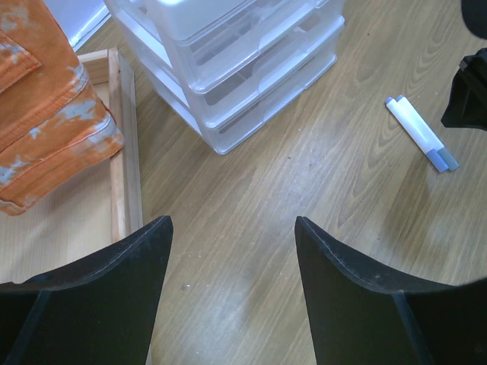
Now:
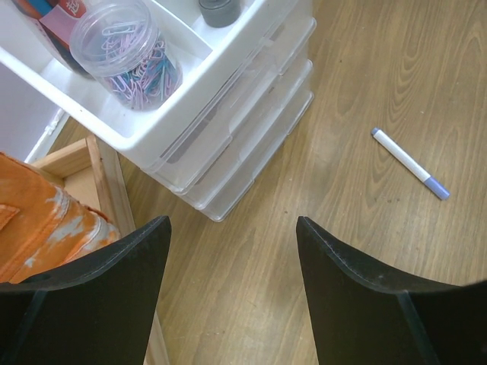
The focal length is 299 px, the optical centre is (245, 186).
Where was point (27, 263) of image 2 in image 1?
[31, 132]
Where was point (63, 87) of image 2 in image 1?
out of view
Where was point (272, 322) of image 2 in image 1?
[255, 255]
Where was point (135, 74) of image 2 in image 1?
out of view
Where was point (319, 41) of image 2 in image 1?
[351, 13]
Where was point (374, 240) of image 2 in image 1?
[368, 197]
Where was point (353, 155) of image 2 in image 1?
[363, 119]
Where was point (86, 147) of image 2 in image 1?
[106, 57]
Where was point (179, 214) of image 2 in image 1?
[185, 140]
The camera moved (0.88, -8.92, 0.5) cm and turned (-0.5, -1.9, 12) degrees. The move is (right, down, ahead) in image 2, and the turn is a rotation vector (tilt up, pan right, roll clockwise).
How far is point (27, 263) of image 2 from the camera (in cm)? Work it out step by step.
Match in image 1: (31, 132)
Lens distortion: small
Without the rotation = (31, 132) rotated by (0.5, 1.9, -12) degrees = (39, 174)
Disparity in y = 174 − 263 = -89 px
Pixels from centre = 174 − 186 = -12 px
Depth = (focal length × move down − pixels from centre × move ahead) ÷ disparity = (299 × (-8.92) − (-12) × 0.5) ÷ (-89) = (-2667.08 − (-6)) ÷ (-89) = -2661.08 ÷ (-89) = 29.9 cm
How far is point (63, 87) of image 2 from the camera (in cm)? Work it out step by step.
Match in image 1: out of view, so can't triangulate
Depth by eye ≈ 25.8 cm
